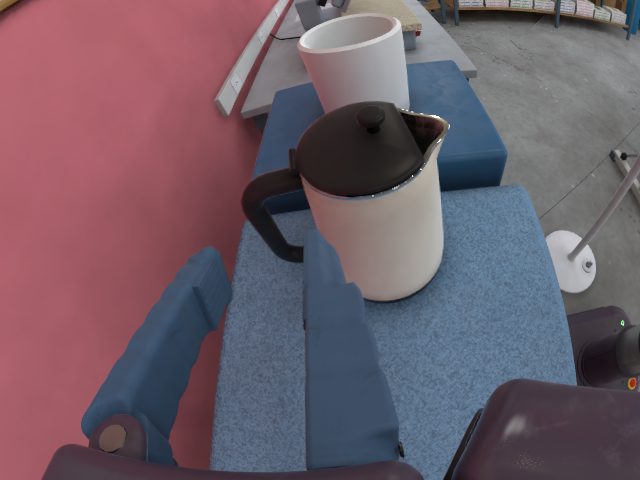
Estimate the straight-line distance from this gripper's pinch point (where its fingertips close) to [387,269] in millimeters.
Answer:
127

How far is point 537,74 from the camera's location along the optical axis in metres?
1.73

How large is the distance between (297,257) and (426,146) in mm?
206

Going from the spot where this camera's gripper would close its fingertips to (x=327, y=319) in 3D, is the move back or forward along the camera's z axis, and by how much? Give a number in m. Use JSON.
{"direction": "back", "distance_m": 0.095}

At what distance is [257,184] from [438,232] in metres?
0.19

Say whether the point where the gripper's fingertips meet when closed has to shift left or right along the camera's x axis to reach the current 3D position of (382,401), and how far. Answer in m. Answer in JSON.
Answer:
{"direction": "right", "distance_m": 0.023}

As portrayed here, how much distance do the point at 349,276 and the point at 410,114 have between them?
0.18 m

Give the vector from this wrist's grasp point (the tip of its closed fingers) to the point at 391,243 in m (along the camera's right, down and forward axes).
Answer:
(0.072, -0.007, 0.066)

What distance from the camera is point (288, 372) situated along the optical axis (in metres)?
0.36

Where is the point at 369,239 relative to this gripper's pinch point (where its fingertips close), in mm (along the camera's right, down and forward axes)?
(51, -10, 62)

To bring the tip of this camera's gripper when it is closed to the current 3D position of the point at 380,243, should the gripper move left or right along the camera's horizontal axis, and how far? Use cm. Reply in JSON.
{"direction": "right", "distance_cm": 6.2}

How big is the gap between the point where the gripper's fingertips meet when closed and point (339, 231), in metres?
0.07

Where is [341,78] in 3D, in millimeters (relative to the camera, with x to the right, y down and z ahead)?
(32, -237, 391)

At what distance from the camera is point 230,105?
0.85m

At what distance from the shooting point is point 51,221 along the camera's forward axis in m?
0.32

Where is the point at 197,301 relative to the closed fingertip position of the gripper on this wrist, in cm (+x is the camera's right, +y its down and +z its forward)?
(-5.7, 2.3, -4.7)

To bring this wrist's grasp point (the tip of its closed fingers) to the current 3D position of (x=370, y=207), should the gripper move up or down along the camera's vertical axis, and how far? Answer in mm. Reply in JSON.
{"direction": "up", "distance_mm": 35}

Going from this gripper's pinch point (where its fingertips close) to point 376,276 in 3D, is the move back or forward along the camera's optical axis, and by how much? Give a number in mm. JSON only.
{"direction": "forward", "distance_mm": 112}

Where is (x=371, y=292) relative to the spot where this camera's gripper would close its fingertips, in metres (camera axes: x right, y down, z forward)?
(0.068, 0.051, 0.146)

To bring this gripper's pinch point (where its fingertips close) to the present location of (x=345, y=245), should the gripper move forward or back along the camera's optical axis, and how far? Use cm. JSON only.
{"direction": "forward", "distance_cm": 8.3}
